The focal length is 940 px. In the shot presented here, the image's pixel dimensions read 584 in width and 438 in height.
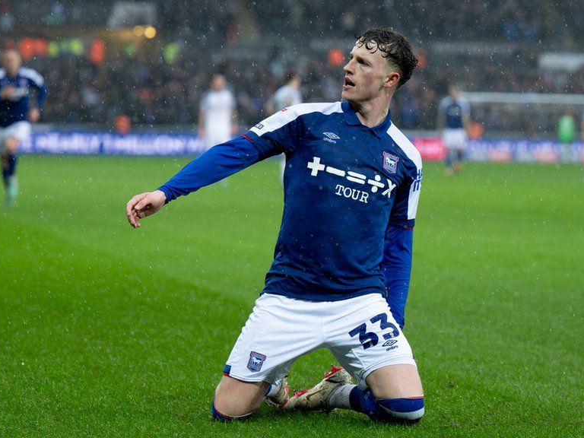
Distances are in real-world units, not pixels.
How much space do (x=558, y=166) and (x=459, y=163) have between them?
340cm

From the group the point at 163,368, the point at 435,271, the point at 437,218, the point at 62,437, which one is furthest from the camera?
the point at 437,218

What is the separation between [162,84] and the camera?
106ft

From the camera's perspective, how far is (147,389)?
4.94 meters

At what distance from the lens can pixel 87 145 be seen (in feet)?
92.7

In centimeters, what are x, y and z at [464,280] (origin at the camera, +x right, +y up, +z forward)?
(161, -57, 871)

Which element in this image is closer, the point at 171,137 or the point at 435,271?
the point at 435,271

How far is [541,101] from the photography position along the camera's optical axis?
32.5 meters

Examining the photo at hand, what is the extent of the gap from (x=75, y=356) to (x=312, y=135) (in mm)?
2182

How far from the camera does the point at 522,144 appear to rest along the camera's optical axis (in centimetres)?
3051

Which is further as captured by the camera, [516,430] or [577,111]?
[577,111]

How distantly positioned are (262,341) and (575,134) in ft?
98.7

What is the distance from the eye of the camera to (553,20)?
39.1 meters

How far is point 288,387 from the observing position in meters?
4.72

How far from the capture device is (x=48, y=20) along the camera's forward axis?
35.9 metres

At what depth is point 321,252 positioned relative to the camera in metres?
4.38

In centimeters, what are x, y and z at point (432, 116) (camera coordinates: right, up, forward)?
(501, 365, 3334)

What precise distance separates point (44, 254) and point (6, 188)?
16.7ft

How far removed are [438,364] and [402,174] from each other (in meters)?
1.57

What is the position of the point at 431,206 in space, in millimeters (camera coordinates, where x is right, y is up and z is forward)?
(2315, 208, 15497)

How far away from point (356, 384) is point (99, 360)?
1703mm

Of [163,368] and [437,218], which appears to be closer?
[163,368]

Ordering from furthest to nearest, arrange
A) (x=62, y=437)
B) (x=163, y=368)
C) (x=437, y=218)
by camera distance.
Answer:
(x=437, y=218) > (x=163, y=368) > (x=62, y=437)
